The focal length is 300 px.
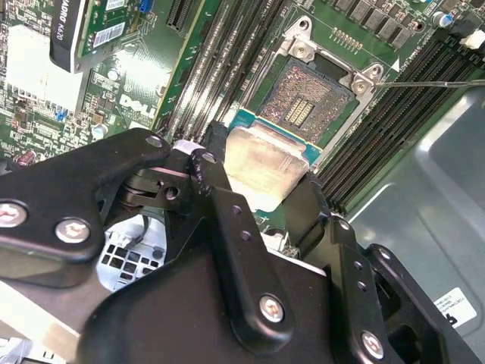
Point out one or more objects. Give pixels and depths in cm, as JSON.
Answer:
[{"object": "thin locking lever", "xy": [432, 84], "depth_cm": 19.3}, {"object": "cpu", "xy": [265, 162], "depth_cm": 14.2}]

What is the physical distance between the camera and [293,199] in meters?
0.150

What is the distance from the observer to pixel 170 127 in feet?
0.698

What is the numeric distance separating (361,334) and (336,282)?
18mm

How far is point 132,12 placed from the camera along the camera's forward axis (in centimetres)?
15.7

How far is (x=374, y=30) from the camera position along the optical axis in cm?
17.7

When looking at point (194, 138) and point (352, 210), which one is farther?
point (352, 210)

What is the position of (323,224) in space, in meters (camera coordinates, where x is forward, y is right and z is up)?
(0.123, 0.034, -0.018)

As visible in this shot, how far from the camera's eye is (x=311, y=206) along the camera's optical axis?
0.134 m

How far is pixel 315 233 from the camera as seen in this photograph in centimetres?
12.2

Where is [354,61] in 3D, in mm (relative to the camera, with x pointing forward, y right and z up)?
(189, 72, 76)

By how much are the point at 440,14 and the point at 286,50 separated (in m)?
0.089

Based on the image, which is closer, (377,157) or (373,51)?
(373,51)

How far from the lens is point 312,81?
0.194 meters

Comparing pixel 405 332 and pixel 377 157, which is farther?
pixel 377 157

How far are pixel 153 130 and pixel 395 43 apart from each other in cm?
15.5

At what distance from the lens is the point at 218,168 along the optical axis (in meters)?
0.109

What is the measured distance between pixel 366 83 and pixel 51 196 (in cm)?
18.7
